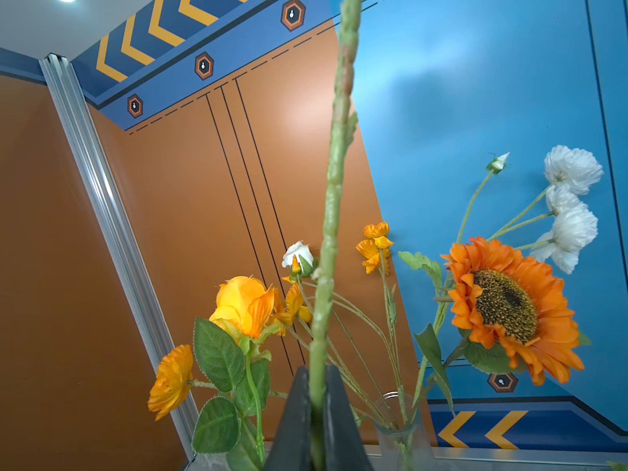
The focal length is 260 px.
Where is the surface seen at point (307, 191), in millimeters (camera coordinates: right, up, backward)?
(-12, 80, -508)

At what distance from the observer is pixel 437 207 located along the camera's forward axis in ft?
1.457

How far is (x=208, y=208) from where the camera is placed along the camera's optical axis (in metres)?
0.586

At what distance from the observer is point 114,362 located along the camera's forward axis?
2.009ft

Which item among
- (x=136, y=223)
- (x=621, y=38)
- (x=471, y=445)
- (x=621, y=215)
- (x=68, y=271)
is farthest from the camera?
(x=136, y=223)

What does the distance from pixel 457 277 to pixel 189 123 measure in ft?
1.870

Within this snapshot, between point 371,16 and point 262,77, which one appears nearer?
point 371,16

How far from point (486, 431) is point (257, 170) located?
0.642 m

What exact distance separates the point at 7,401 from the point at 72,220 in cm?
31.8

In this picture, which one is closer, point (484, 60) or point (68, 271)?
point (484, 60)

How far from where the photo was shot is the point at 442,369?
23.6 centimetres

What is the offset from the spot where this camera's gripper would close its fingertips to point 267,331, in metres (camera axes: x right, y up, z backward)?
(-0.045, -0.038, -0.160)

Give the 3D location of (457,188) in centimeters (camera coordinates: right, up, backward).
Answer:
(23.7, 7.2, -42.9)

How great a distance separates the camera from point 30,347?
49.8 centimetres

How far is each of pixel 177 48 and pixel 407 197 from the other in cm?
52.6

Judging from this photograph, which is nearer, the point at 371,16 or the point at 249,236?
the point at 371,16

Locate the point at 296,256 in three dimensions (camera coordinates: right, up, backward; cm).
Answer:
(-3.0, -3.3, -45.8)

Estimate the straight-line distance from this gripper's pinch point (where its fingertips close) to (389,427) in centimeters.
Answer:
34.3

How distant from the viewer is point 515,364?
0.564 feet

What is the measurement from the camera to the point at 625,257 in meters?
0.381

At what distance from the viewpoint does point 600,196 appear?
37.3 centimetres

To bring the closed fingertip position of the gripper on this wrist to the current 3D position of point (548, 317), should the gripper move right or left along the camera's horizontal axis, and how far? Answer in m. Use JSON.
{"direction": "right", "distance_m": 0.173}

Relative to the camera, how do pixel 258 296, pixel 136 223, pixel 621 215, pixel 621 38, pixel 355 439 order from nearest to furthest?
pixel 355 439 → pixel 258 296 → pixel 621 38 → pixel 621 215 → pixel 136 223

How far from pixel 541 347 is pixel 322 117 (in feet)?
1.374

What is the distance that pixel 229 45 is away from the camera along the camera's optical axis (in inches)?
19.35

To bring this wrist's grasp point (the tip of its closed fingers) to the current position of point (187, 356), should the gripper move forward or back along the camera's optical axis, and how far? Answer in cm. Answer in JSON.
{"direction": "forward", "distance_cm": 18.9}

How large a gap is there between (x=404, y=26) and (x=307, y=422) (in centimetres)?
50.3
